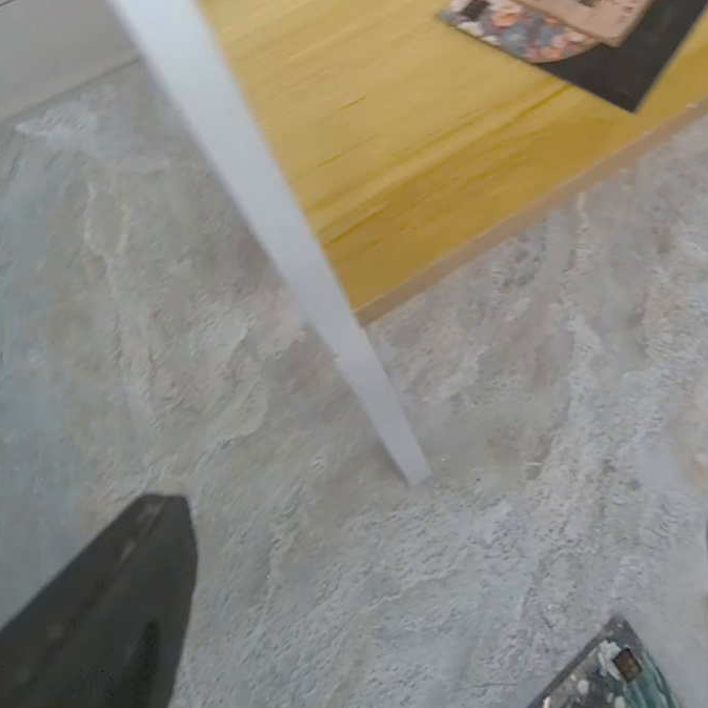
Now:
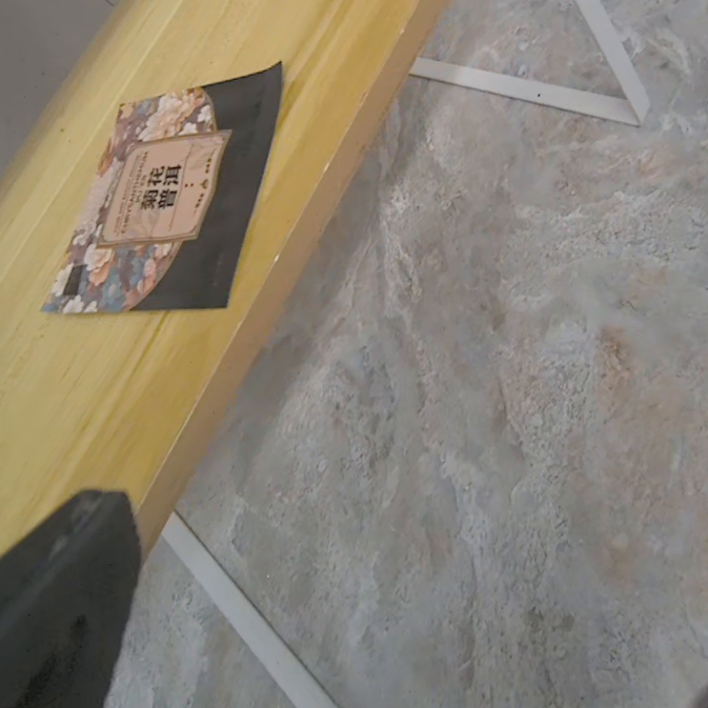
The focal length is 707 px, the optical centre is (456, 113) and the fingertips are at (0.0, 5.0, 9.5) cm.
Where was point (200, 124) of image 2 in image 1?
out of view
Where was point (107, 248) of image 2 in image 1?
[517, 4]
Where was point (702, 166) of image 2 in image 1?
out of view
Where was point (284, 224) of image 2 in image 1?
[704, 85]
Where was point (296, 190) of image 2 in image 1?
out of view
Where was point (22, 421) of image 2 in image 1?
[401, 84]
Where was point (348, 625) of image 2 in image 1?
[442, 381]
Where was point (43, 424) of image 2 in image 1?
[424, 98]
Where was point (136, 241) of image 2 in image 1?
[549, 14]
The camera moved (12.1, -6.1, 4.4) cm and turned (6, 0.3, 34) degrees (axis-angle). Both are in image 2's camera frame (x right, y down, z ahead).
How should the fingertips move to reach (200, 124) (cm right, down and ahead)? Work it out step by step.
In image 1: out of view, so can't triangulate
Depth ≈ 24.0 cm
Right of the camera = (x − centre x) × depth ÷ focal length = (200 − 456) × 24.0 ÷ 707 = -8.7 cm
Down from the camera = (y − centre y) × depth ÷ focal length = (124 − 113) × 24.0 ÷ 707 = 0.4 cm
From the fingertips = (right, down, depth) − fingertips = (-8.7, 0.4, 24.0) − (0.0, 5.0, 9.5) = (-8.7, -4.6, 14.5) cm
Is that point where the fingertips would close? no
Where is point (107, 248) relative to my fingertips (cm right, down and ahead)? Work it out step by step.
In image 1: (517, 4)
Lens distortion: small
Without the rotation = (517, 4) rotated by (-6, -0.3, -34) degrees = (463, 61)
Disparity in x = 463 − 107 = 356 px
Pixels from centre = 463 − 456 = 7 px
Depth = (focal length × move right − pixels from centre × move ahead) ÷ disparity = (707 × 12.1 − 7 × 4.4) ÷ 356 = (8554.7 − 30.8) ÷ 356 = 8523.9 ÷ 356 = 23.9 cm
Right of the camera ≈ -11.8 cm
Down from the camera ≈ 4.2 cm
From the fingertips = (right, down, depth) − fingertips = (-11.8, 4.2, 23.9) − (0.0, 5.0, 9.5) = (-11.8, -0.8, 14.4) cm
Is that point where the fingertips would close? no
